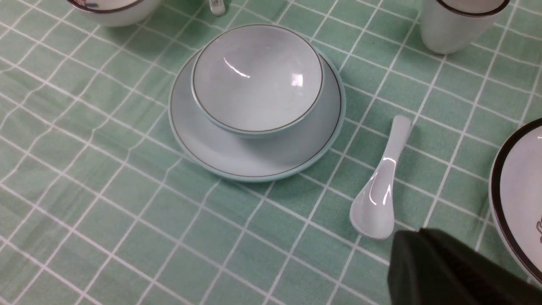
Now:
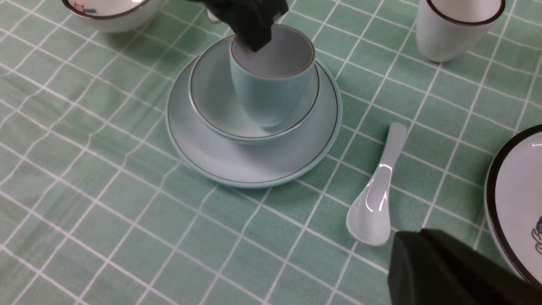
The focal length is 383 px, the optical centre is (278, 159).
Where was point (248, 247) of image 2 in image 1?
[251, 241]
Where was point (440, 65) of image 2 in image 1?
[445, 57]
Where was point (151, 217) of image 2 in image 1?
[155, 211]
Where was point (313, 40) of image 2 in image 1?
[316, 33]
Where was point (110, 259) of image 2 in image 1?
[114, 253]
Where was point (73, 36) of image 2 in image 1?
[75, 31]
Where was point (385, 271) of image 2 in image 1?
[388, 265]
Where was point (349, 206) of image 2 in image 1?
[352, 199]
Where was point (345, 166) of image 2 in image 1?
[348, 159]
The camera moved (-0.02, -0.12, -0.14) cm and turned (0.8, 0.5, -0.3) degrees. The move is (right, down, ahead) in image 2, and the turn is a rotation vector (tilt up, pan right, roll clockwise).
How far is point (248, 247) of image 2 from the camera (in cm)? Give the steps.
Match in image 1: (251, 241)
Lens distortion: small
Without the rotation = (251, 241) rotated by (-0.8, -0.5, 0.3) degrees = (247, 247)
Shift in x = 247 - 248 = -1 px, too small to triangulate
Depth by eye ≈ 35.5 cm
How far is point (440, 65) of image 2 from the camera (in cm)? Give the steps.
Match in image 1: (445, 57)
Lens distortion: small
Without the rotation = (445, 57) rotated by (-0.8, -0.5, 0.3) degrees = (441, 64)
Shift in x = 441 - 440 = 1 px, too small to triangulate
Depth by eye ≈ 44.0 cm
